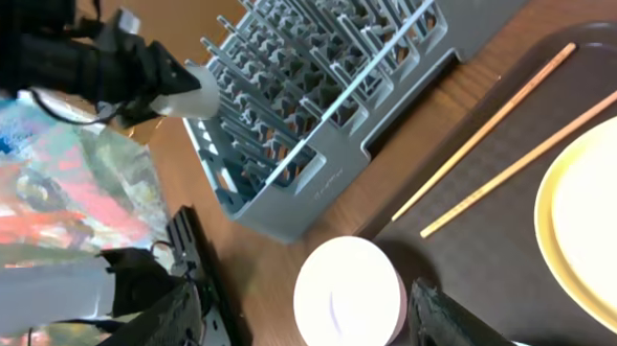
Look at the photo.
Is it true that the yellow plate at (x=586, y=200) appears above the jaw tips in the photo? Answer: yes
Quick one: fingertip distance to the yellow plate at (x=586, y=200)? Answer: 29.4 cm
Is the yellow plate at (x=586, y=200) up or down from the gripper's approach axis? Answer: down
